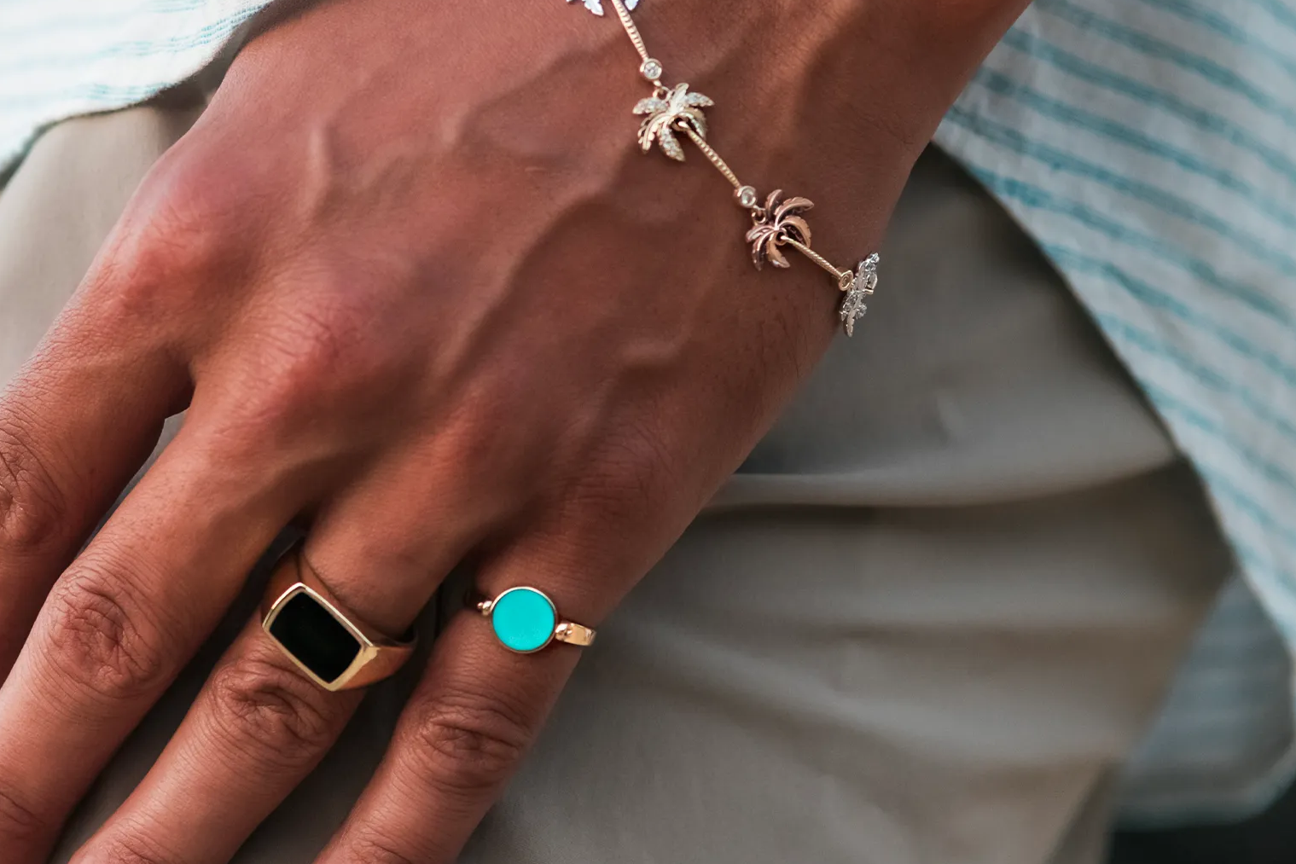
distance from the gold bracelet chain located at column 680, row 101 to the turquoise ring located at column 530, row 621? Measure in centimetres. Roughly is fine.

7 centimetres

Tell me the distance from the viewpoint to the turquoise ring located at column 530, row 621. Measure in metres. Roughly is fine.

0.34 metres

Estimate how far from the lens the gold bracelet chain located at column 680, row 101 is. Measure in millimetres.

346 millimetres

